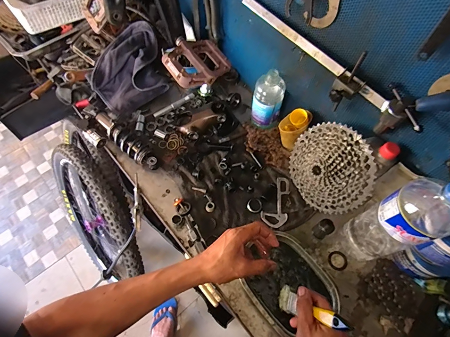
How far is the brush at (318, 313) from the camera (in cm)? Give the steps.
Opposite edges: (280, 290), (351, 330)
Real span across the line of sight ≈ 13.8 cm
Span in the image = √((351 − 280)² + (330 − 290)²) = 81 px
Focal length ≈ 270 px
Distance = focal length × real span / span in the image = 270 × 13.8 / 81 = 46.0 cm
